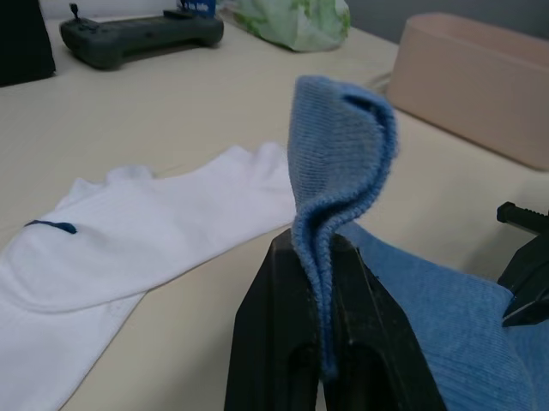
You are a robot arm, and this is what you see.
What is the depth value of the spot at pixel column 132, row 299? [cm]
19.2 cm
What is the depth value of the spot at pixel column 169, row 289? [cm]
20.0 cm
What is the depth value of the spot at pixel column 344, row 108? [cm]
6.5 cm
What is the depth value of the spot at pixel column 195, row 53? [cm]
50.3 cm
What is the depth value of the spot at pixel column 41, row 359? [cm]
16.0 cm
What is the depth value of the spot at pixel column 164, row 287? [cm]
20.1 cm
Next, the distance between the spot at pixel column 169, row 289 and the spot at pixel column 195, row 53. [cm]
41.2 cm
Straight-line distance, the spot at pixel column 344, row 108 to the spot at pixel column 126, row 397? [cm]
16.0 cm
